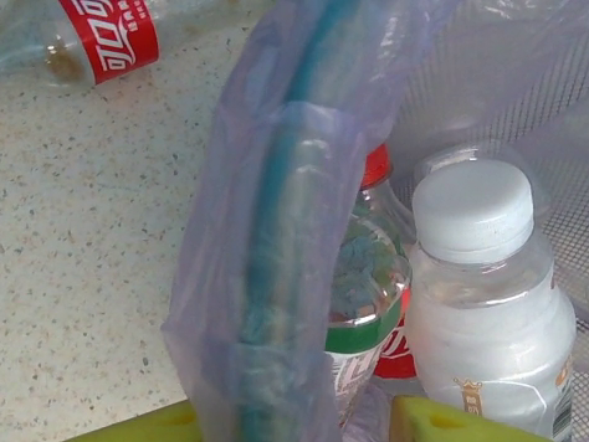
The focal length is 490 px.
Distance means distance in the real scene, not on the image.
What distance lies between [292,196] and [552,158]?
0.20 m

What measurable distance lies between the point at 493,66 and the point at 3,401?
12.40 inches

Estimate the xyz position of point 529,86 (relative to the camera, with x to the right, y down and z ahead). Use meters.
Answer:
(0.094, -0.054, 0.192)

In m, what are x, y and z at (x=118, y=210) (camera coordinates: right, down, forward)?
(-0.118, -0.007, 0.327)

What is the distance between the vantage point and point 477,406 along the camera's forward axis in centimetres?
18.1

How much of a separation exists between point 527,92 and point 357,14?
0.484ft

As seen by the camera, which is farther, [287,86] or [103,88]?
[103,88]

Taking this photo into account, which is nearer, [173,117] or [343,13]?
[343,13]

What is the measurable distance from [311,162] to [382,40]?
27mm

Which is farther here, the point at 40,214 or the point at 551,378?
the point at 40,214

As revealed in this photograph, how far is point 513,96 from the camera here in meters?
0.20

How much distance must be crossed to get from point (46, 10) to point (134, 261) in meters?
0.16

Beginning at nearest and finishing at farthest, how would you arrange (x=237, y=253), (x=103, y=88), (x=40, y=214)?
1. (x=237, y=253)
2. (x=40, y=214)
3. (x=103, y=88)

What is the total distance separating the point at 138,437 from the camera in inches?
2.78

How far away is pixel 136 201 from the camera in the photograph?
0.33 metres

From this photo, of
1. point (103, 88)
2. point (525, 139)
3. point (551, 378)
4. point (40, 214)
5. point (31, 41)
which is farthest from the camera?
point (103, 88)

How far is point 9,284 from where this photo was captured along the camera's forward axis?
29.9cm

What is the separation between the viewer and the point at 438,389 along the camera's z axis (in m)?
0.19

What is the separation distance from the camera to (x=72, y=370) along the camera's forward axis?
299 mm

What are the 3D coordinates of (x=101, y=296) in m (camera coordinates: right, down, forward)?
(-0.125, 0.049, 0.313)

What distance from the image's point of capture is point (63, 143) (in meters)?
0.33

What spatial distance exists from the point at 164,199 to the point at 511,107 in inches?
9.00

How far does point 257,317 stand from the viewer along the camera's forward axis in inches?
2.46
